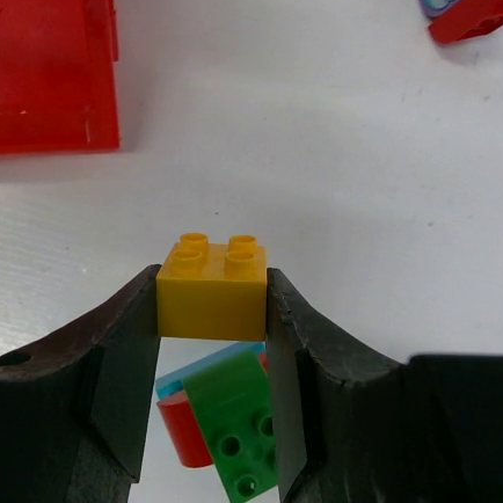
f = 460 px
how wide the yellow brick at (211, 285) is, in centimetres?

2.9 cm

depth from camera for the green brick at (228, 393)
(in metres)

0.177 m

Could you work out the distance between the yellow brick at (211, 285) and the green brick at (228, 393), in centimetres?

7.4 cm

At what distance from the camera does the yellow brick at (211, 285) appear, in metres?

0.122 m

